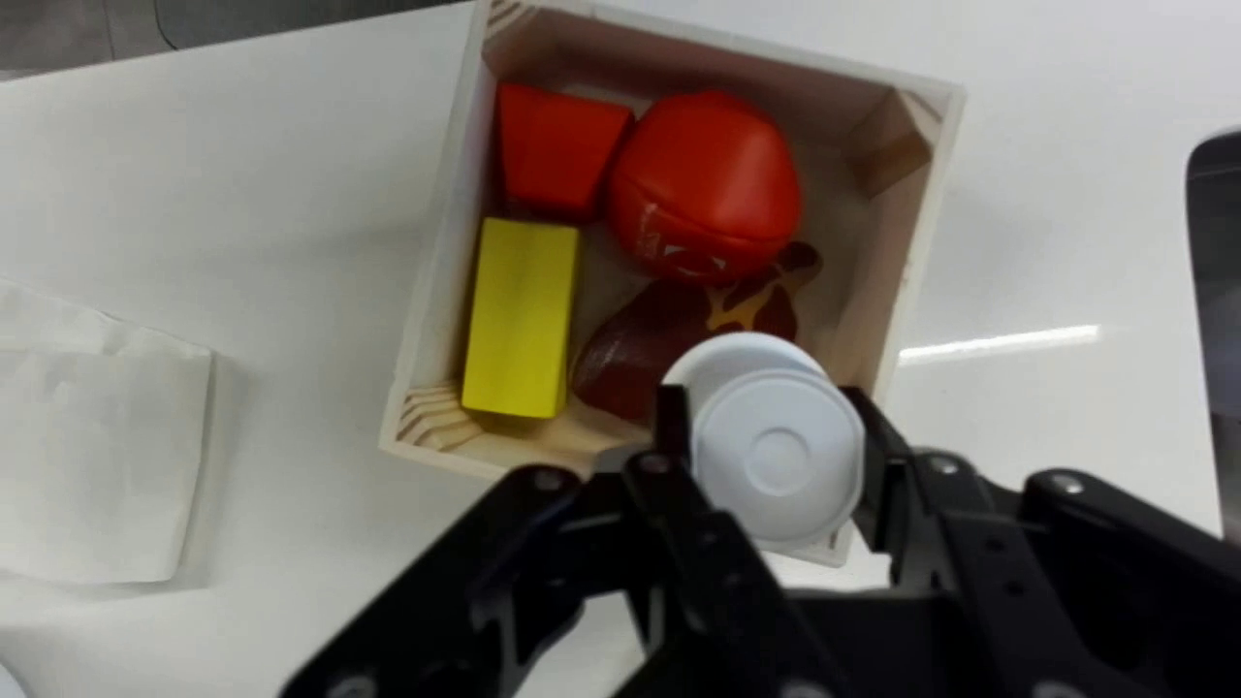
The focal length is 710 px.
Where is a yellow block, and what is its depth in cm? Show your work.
Pixel: (527, 250)
Edges: (511, 414), (534, 223)
Span in pixels = sqrt((534 - 511)^2 + (414 - 223)^2) = 192 px
Physical span: about 6.0 cm
Distance from the camera = focal length * physical span / span in pixels = 710 * 6.0 / 192 = 22.2 cm
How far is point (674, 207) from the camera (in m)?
0.20
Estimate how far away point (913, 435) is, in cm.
25.0
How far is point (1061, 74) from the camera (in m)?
0.24
